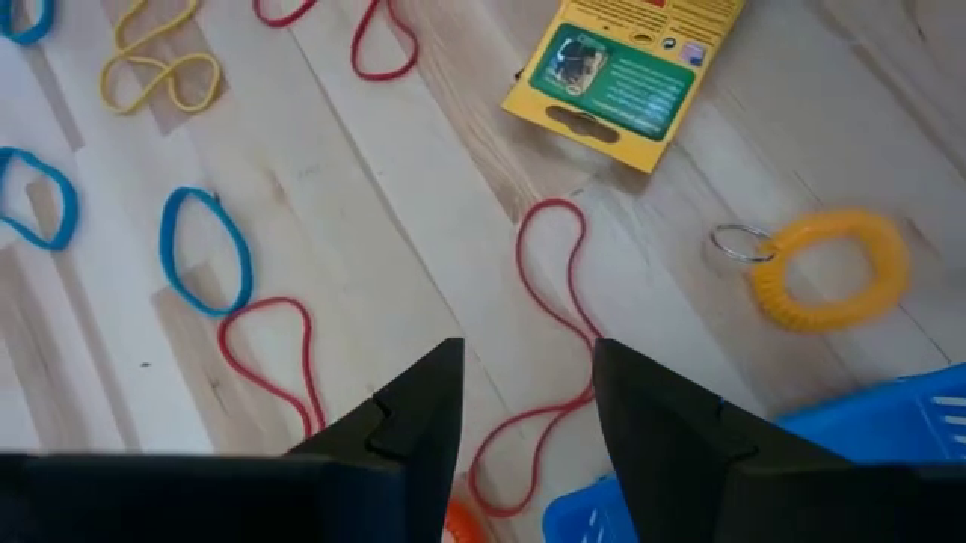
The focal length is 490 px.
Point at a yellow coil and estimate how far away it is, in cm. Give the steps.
Pixel: (850, 223)
Endpoints: (756, 295), (905, 245)
Apparent size = √((905 - 756)² + (295 - 245)²) = 157 px
Actual size ≈ 5.7 cm
Depth = focal length · actual size / apparent size = 490 · 5.7 / 157 = 17.8 cm
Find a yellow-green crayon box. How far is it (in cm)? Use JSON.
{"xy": [609, 83], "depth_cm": 20.8}
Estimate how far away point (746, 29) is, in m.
0.212
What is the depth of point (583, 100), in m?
0.209
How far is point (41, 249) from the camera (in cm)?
26.7
